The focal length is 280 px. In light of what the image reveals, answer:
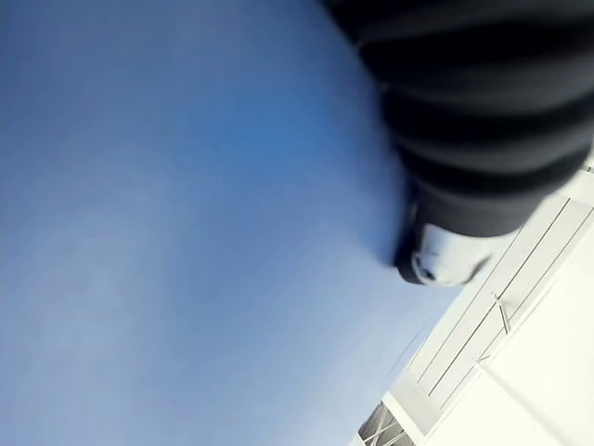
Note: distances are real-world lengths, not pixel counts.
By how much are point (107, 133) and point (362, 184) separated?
0.161 ft

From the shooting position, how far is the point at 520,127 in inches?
1.69

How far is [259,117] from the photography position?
0.155 feet

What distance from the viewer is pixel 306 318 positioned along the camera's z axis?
78 millimetres

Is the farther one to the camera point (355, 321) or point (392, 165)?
point (355, 321)

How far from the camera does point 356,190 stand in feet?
0.215

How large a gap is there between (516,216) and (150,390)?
8.6cm

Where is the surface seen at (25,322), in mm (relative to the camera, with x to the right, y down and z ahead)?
(-44, 15, 44)

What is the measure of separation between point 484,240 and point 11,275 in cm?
8.8

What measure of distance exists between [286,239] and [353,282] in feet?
0.103

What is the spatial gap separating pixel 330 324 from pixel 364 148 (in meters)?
0.054

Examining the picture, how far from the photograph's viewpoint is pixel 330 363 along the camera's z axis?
0.101m

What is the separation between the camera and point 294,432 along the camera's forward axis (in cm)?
13.0

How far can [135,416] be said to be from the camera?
0.062 m

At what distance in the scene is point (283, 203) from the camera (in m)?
0.058

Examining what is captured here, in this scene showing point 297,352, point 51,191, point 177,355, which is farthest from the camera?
point 297,352

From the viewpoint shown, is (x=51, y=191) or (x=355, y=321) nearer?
(x=51, y=191)

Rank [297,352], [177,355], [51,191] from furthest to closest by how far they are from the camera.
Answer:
1. [297,352]
2. [177,355]
3. [51,191]

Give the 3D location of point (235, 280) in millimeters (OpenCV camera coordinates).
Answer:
(-15, 11, 61)

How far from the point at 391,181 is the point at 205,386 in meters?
0.066

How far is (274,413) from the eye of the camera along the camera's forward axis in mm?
115

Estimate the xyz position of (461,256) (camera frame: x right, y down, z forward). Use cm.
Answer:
(3.9, 0.6, 6.9)

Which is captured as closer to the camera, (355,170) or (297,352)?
(355,170)
